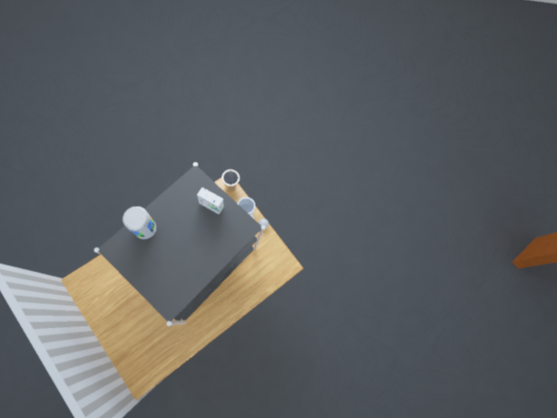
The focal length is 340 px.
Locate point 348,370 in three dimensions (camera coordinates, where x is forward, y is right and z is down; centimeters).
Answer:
(205.0, 42.2, 97.0)

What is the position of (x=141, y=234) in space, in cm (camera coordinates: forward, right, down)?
(97.1, -39.1, 7.3)

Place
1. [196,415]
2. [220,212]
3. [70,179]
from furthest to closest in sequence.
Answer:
[70,179], [196,415], [220,212]

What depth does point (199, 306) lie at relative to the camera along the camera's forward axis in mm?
1326

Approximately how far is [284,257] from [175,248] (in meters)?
0.537

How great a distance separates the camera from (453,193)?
8.283 feet

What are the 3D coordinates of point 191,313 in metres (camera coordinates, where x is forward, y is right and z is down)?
(1.314, -0.336, 0.404)

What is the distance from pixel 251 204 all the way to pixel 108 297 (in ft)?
2.181

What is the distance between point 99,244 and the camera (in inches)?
81.39

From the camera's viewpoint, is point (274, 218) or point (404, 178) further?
point (404, 178)

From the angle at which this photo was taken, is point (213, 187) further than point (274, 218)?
No

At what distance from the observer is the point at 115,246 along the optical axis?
1.010 metres

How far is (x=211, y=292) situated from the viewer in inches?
53.07

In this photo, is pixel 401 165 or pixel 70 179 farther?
pixel 401 165

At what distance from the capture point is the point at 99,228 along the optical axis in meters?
2.097

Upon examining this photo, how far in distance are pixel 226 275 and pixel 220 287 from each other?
54mm

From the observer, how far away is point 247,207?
4.857 ft

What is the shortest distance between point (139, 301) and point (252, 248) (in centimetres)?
48.4

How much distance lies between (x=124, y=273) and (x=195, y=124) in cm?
162.1

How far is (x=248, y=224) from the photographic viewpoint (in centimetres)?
108.7

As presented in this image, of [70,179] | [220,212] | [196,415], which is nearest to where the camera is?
[220,212]

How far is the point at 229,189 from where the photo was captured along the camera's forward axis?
146.8cm

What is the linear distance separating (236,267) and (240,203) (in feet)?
0.876
